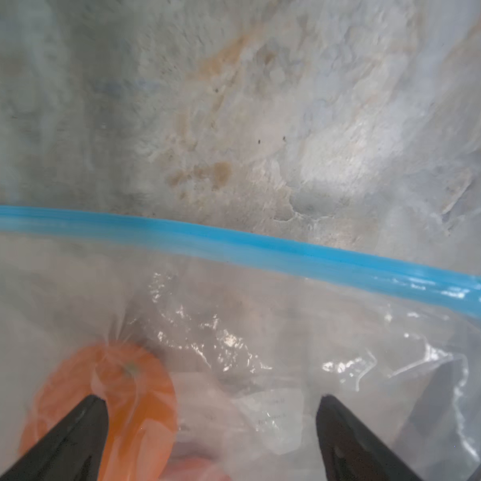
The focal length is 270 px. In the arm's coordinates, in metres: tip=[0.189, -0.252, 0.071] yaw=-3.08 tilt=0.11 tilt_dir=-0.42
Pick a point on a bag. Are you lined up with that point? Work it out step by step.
Bag: at (209, 326)
Spot straight below the gripper: (223, 299)
Error right in the image ≈ -0.008 m
Error up in the image ≈ -0.019 m
Image right, in the arm's axes = (cos(yaw), sin(yaw)) = (cos(-3.08), sin(-3.08)) = (-0.998, -0.062)
Image up, in the arm's axes = (-sin(yaw), cos(yaw)) = (0.062, -0.998)
Move = error right × image right + error up × image up = -0.008 × (-0.998, -0.062) + (-0.019) × (0.062, -0.998) = (0.007, 0.019) m
New position = tip + move = (0.189, -0.252) + (0.007, 0.019) = (0.196, -0.233) m
Distance to move = √(0.007² + 0.019²) = 0.02025 m
Lined up (within 0.02 m)? 0.02025 ≥ 0.02, so no
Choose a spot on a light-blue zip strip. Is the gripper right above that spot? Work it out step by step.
Light-blue zip strip: at (340, 264)
Spot straight below the gripper: (223, 299)
Error right in the image ≈ 0.059 m
Error up in the image ≈ 0.024 m
Image right, in the arm's axes = (cos(yaw), sin(yaw)) = (cos(-3.08), sin(-3.08)) = (-0.998, -0.062)
Image up, in the arm's axes = (-sin(yaw), cos(yaw)) = (0.062, -0.998)
Move = error right × image right + error up × image up = 0.059 × (-0.998, -0.062) + 0.024 × (0.062, -0.998) = (-0.057, -0.028) m
New position = tip + move = (0.189, -0.252) + (-0.057, -0.028) = (0.132, -0.280) m
Distance to move = √((-0.057)² + (-0.028)²) = 0.064 m
Lined up (within 0.02 m)? 0.064 ≥ 0.02, so no
